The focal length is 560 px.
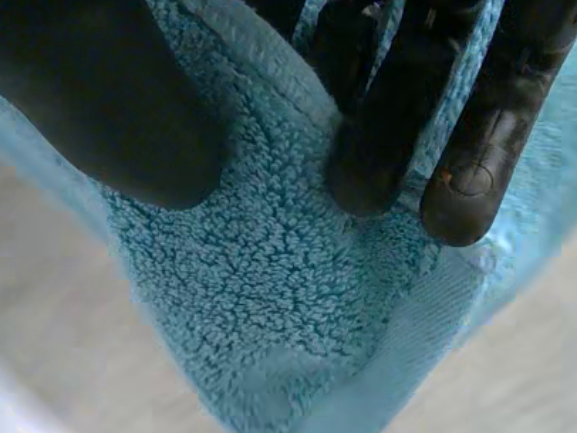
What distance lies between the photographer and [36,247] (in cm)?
58.0

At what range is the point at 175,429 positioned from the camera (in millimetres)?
588

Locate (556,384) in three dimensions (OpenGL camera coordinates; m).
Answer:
(0.291, -0.182, -0.603)

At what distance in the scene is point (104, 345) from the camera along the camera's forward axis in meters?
0.583

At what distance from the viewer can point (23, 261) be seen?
580 millimetres

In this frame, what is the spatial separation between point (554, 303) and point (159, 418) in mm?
438

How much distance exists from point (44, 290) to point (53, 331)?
44 millimetres

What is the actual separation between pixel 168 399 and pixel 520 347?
382 millimetres

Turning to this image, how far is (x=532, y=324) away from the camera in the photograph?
0.597 meters

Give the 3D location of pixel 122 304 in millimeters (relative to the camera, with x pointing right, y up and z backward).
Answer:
(-174, -93, -584)

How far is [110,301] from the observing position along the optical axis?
583 mm

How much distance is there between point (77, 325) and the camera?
58.2 cm

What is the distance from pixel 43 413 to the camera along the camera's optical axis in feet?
1.905

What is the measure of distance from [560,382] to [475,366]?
9.4 centimetres

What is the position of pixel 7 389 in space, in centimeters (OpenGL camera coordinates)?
(-29.6, -18.3, -57.9)

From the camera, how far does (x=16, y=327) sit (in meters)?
0.579
